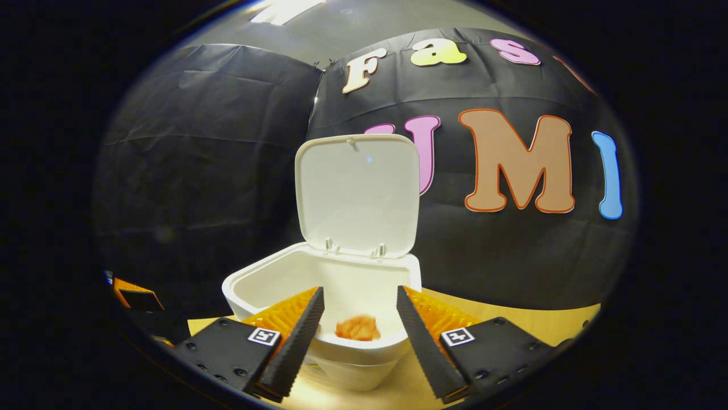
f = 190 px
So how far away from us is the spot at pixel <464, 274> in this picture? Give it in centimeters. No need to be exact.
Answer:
The spot at pixel <464, 274> sits about 49cm away.
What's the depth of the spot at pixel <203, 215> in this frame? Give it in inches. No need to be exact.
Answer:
The spot at pixel <203, 215> sits about 29in away.
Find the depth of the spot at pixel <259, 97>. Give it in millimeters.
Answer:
It's about 690mm away.
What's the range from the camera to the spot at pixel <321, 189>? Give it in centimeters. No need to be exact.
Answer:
The camera is 30cm from the spot at pixel <321, 189>.
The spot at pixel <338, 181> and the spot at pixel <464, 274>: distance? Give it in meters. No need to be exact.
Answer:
Estimated: 0.48m.
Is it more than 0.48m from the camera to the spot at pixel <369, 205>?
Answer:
No.
